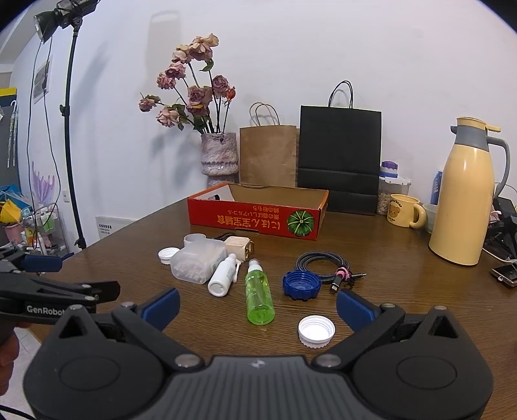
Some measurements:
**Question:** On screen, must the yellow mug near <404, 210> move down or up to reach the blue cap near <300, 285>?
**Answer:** down

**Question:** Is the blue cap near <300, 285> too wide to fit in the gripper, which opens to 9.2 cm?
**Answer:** no

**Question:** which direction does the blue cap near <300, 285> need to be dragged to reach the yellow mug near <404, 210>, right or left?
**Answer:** right

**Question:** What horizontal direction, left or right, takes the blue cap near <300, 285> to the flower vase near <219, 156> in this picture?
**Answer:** left

